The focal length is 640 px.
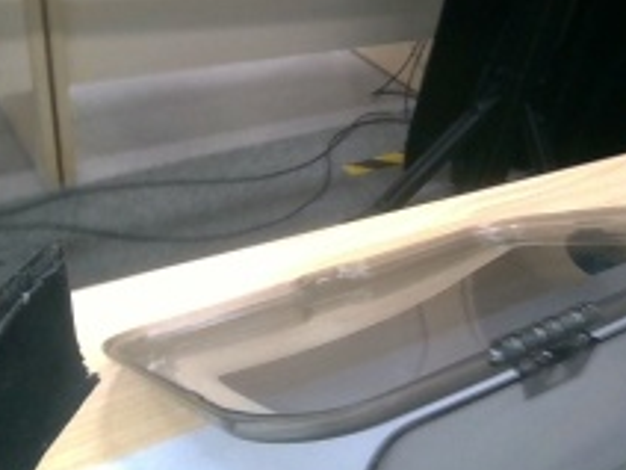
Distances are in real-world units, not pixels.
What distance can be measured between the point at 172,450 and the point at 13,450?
139mm

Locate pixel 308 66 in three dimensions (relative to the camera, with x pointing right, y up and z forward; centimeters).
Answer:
(-1.6, 55.6, 211.2)

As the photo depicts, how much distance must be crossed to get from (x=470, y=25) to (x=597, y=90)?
0.317 meters

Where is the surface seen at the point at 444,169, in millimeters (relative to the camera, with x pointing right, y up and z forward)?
(321, 159, 1575)

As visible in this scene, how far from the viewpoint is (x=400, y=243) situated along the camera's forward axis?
1.168ft

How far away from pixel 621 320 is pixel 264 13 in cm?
141.1

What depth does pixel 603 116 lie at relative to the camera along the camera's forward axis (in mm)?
1363

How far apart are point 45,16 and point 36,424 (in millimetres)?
1266

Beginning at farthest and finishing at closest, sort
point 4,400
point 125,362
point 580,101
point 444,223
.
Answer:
point 580,101 > point 444,223 > point 125,362 > point 4,400

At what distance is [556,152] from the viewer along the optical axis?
4.802 ft

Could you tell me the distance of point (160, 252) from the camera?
130.0 centimetres

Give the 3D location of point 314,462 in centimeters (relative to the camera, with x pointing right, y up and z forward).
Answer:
(0.0, -7.5, 21.2)

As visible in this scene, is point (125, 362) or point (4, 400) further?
point (125, 362)

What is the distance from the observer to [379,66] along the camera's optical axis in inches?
83.57

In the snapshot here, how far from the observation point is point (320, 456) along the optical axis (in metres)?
0.214

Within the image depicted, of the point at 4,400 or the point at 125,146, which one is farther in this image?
the point at 125,146

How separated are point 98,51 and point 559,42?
94.3cm

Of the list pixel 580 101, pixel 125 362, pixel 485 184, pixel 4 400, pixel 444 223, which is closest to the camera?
pixel 4 400

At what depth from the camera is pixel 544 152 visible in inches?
56.57

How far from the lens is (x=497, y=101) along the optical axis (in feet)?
4.679

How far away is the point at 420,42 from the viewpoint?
1768 millimetres

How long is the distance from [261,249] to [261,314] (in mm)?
53

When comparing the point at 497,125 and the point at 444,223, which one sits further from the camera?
the point at 497,125
